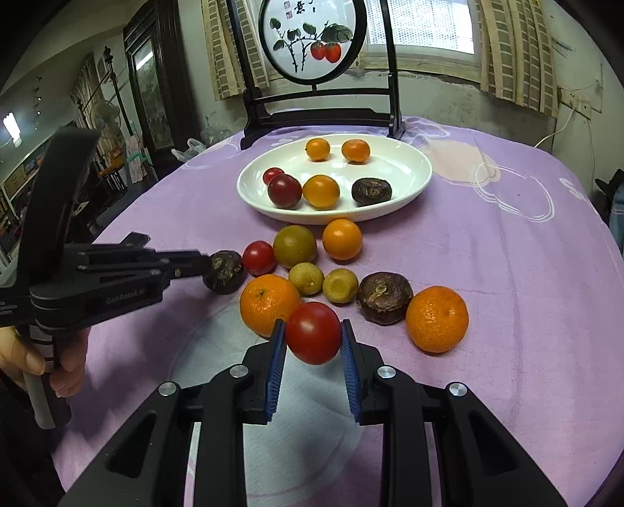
Q1. How far is the spot at column 249, row 429 away from the spot at column 440, row 406, in mm? Roughly is fine.
A1. 121 mm

Q2. At what distance from the camera does the spot at column 442, row 81 appear, in mm? Roughly is fine.
A2. 655 mm

Q3. How far is the spot at column 513, row 240 from me, looking through this camera, in mm? Roughly is fine.
A3. 190 mm

Q4. depth from camera for the spot at column 440, row 406
I need it in mm. Roughly is fine.
A4. 60 mm

